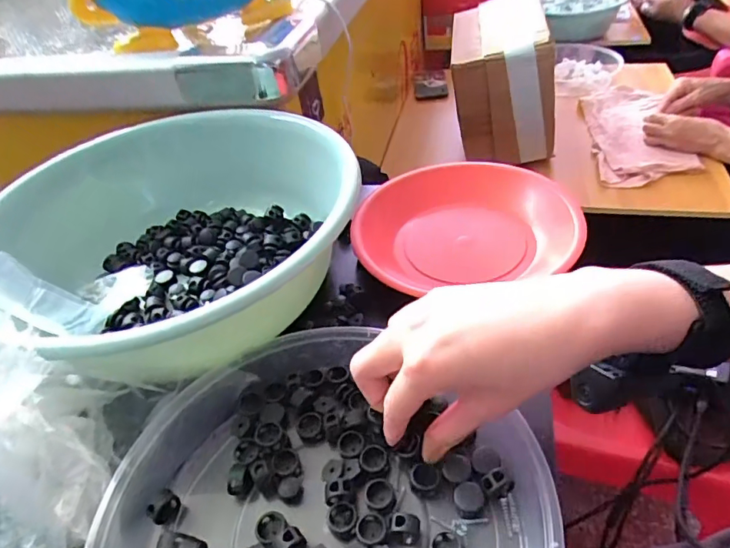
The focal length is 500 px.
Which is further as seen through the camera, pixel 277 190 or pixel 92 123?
pixel 92 123

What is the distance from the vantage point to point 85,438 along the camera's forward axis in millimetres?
321

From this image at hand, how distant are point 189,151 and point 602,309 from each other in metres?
0.403

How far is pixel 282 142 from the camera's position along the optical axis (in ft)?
1.582

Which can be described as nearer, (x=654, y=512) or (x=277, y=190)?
(x=277, y=190)

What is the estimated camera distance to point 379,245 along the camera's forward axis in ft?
1.408

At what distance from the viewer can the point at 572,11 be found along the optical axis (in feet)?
4.575

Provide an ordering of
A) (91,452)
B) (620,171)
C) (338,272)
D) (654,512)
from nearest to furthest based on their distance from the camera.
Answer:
1. (91,452)
2. (338,272)
3. (654,512)
4. (620,171)

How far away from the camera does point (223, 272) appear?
432 mm

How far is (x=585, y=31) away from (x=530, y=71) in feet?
2.431

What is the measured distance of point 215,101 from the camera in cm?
52.1

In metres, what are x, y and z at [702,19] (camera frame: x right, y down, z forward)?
(1.007, -0.758, 1.459)

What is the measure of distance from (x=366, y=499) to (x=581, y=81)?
3.898ft

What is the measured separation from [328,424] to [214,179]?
306 mm

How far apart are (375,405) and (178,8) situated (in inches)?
21.41

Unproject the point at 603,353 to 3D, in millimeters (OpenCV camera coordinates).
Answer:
(118, 39, 243)

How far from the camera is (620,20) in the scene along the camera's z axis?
148.5 centimetres

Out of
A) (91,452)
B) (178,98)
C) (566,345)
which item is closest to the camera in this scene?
(566,345)

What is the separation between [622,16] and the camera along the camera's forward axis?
1.477 meters

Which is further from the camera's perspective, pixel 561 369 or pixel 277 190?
pixel 277 190

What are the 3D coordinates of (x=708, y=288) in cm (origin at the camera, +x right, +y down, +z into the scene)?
(17.6, 0.7, 25.1)

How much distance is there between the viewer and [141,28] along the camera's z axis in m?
0.578

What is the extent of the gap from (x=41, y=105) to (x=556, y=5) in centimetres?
138.5
